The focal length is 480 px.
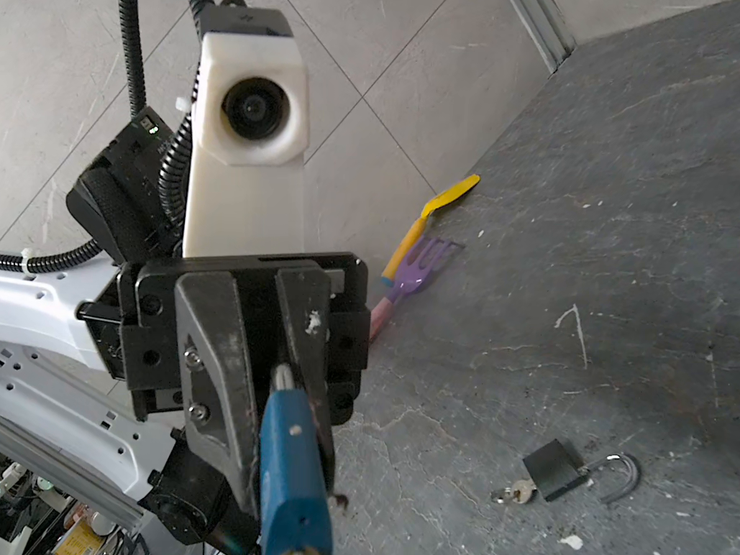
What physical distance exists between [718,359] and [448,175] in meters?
0.57

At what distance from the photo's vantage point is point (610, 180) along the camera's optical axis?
1.743 ft

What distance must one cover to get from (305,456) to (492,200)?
0.60m

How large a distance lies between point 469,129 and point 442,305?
1.277ft

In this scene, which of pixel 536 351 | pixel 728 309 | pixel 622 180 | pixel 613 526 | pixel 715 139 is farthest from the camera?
pixel 622 180

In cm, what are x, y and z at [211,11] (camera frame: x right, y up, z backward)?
(-5.2, 8.0, -15.9)

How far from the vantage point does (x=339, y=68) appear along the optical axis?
2.506ft

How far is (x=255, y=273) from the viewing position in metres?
0.17

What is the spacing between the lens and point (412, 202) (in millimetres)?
843

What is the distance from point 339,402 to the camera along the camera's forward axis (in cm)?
20.5

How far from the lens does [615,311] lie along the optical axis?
413 millimetres

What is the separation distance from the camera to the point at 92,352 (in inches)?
11.73

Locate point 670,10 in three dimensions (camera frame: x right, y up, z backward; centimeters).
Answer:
(36.0, 30.1, -67.9)

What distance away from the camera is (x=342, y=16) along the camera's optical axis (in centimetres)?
75.1

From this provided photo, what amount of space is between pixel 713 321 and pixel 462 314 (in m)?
0.23

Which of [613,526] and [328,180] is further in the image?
[328,180]

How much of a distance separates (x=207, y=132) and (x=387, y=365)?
452mm

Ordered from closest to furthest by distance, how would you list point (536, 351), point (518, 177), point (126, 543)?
point (536, 351) < point (518, 177) < point (126, 543)

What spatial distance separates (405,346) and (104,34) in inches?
21.98

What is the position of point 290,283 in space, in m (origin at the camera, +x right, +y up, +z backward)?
(-0.029, -0.002, -0.171)

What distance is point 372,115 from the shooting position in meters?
0.79

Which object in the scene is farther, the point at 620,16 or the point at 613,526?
the point at 620,16

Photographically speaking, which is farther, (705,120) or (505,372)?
(705,120)
